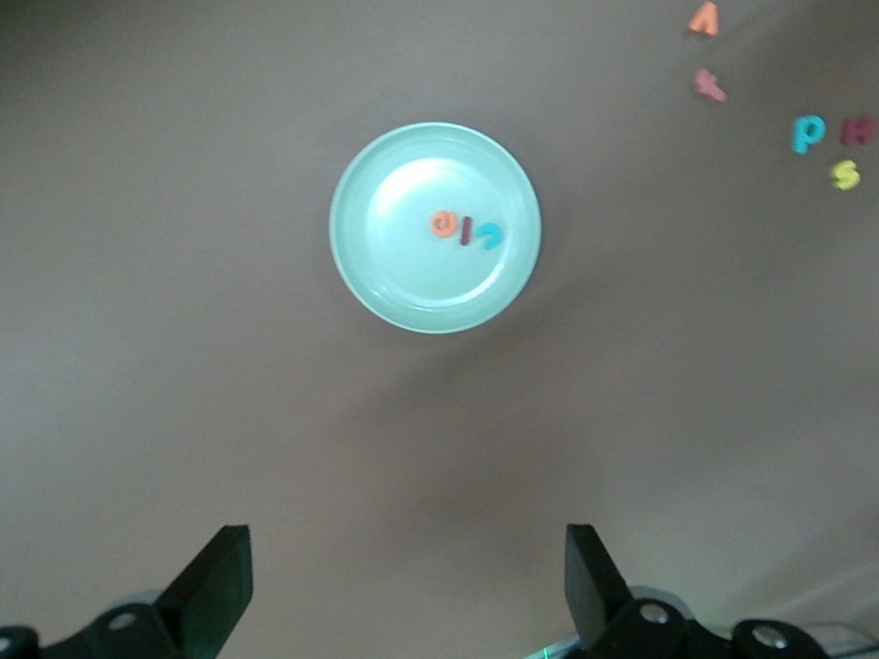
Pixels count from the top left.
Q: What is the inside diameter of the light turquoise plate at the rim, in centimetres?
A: 19
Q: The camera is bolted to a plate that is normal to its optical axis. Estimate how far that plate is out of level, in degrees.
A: 15
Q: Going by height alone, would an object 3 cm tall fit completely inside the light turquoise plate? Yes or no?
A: no
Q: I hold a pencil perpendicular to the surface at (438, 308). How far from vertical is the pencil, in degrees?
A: 20
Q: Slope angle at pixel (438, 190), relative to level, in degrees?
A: 1
